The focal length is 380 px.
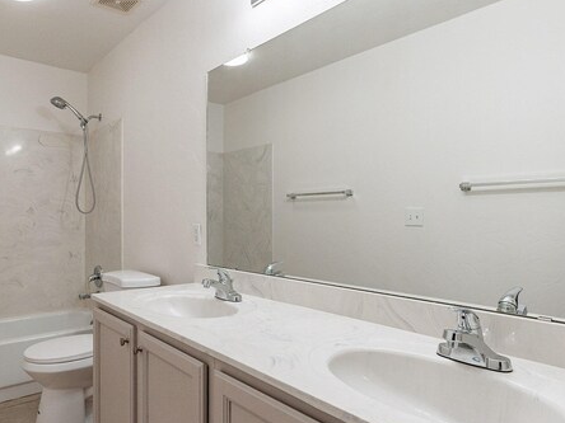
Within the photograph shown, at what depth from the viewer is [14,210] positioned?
282 centimetres

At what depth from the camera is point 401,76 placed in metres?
1.23

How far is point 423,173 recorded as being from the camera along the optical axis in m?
1.17

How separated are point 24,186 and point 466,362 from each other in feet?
10.5

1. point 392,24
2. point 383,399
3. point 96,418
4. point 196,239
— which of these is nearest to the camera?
point 383,399

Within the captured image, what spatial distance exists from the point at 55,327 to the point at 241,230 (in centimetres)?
220

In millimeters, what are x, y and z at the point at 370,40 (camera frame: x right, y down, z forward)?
(281, -559, 1304)

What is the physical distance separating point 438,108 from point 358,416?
859 millimetres

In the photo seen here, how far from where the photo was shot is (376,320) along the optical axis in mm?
1224

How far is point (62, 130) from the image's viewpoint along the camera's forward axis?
3107mm

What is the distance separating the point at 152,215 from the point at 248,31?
1.21 metres

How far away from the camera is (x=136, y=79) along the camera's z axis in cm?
246

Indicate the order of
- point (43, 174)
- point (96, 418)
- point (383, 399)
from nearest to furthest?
point (383, 399) → point (96, 418) → point (43, 174)

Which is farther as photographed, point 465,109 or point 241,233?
point 241,233

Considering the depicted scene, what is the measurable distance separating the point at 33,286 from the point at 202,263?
191 centimetres

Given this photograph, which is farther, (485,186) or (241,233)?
(241,233)

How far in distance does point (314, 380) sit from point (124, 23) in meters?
2.53

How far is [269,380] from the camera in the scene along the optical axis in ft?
2.61

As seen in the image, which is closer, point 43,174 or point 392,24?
point 392,24

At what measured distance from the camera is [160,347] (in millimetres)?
1154

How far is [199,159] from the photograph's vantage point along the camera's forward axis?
1930 millimetres

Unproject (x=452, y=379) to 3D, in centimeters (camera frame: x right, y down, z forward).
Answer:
(37, 38, 90)

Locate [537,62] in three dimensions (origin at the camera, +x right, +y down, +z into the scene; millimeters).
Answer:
(584, -344, 968)
